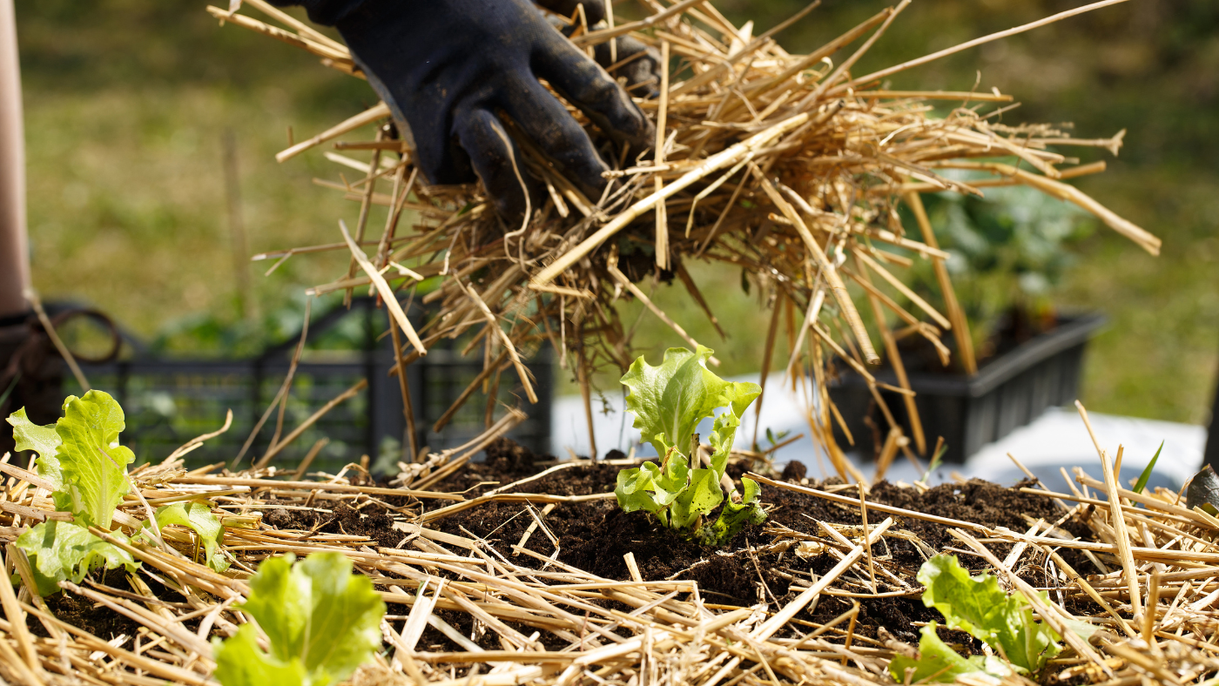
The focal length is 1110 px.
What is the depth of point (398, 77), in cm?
75.7
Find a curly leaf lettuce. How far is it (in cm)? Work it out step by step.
Pixel: (676, 424)
Edges: (673, 348), (700, 541)
Span in the image = √((700 - 673)² + (541 - 348)²) = 195 px
Physical span ≈ 10.8 cm
Distance = focal length × physical span / span in the image = 1110 × 10.8 / 195 = 61.5 cm
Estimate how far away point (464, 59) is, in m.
0.736
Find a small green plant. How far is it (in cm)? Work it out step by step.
Pixel: (90, 494)
Edges: (22, 408), (130, 569)
Span in the image = √((130 - 22)² + (569 - 408)²) = 194 px
Physical span ≈ 9.8 cm
Distance = focal length × physical span / span in the image = 1110 × 9.8 / 194 = 56.1 cm
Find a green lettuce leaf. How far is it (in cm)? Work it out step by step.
Pixel: (987, 613)
Edges: (922, 567), (1051, 657)
Span in the image = √((1051 - 922)² + (657 - 567)²) = 157 px
Physical span ≈ 7.4 cm
Distance = focal length × physical span / span in the image = 1110 × 7.4 / 157 = 52.3 cm
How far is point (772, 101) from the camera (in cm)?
77.3
